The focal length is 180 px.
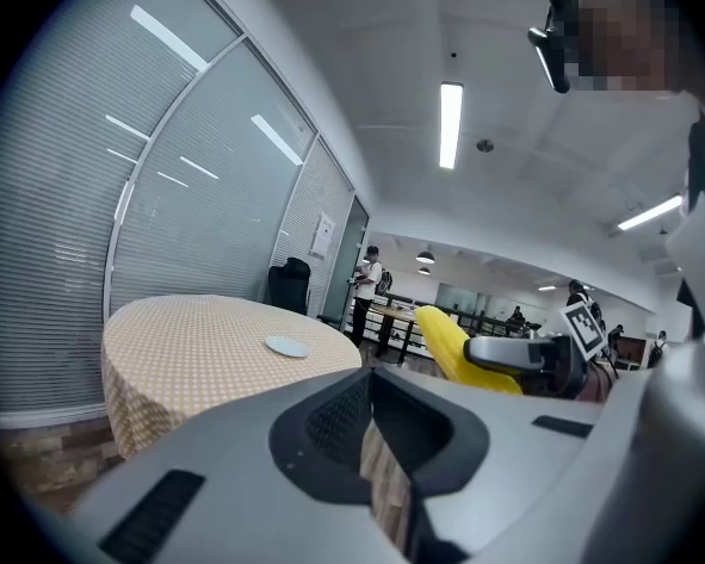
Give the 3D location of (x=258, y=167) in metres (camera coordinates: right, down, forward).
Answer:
(-0.681, -0.811, 1.086)

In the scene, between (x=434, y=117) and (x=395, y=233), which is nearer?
(x=434, y=117)

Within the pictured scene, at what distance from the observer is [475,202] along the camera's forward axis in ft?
9.039

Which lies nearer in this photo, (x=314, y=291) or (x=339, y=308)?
(x=314, y=291)

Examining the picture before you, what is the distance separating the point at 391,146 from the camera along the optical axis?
245.3 cm

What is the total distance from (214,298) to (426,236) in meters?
3.148

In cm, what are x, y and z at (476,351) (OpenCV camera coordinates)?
(10.5, 6.0, 12.8)

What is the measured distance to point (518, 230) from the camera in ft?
8.032

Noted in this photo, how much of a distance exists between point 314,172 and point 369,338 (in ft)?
9.163

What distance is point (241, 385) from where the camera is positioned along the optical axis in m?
0.351

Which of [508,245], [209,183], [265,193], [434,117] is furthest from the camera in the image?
[508,245]

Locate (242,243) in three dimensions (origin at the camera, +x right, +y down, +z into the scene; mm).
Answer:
(-788, -271, 1179)

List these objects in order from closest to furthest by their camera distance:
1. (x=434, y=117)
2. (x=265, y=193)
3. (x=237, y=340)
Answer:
(x=237, y=340), (x=265, y=193), (x=434, y=117)

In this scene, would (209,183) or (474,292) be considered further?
(474,292)

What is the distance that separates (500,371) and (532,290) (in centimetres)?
488.3

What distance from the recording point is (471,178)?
102.46 inches

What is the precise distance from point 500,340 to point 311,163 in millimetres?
1952

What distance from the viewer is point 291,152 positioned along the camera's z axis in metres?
1.301

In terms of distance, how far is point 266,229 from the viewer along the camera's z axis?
134.1cm

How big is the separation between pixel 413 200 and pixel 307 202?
232.4 centimetres

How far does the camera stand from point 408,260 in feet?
13.093

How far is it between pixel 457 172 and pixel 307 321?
344.2 cm

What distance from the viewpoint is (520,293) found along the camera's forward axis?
3.099 m
